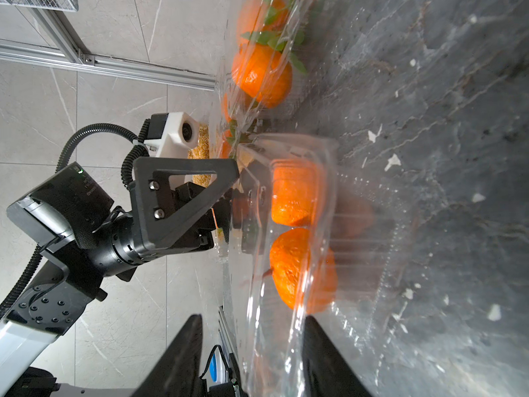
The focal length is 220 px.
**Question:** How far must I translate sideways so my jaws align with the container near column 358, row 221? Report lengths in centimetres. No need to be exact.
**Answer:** 8 centimeters right.

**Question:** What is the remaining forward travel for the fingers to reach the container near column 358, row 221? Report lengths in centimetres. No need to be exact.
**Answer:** 8 centimeters.

